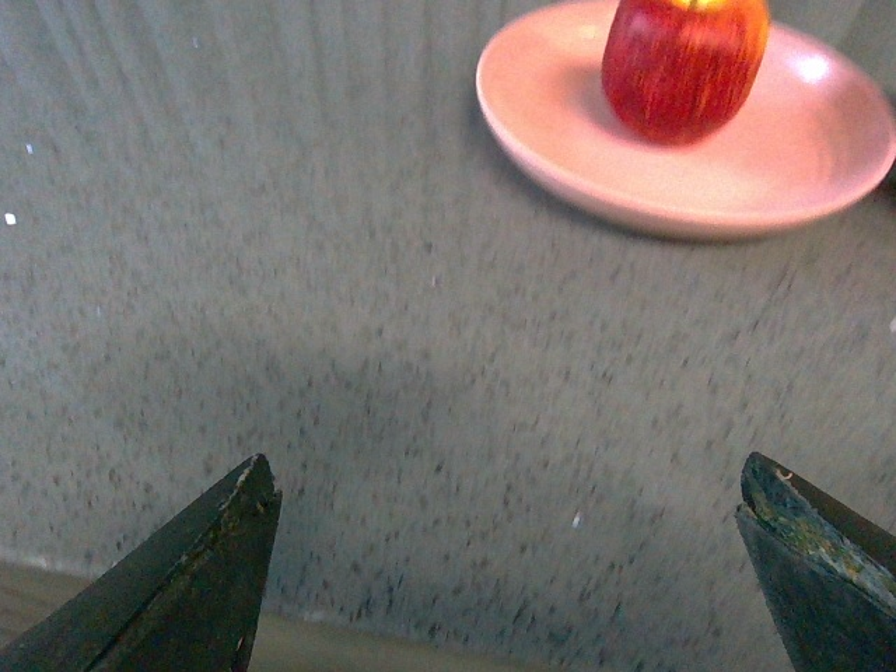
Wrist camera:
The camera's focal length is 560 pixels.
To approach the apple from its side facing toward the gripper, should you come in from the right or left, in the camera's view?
left
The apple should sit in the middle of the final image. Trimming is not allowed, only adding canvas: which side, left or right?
right
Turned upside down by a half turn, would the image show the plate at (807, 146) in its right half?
no
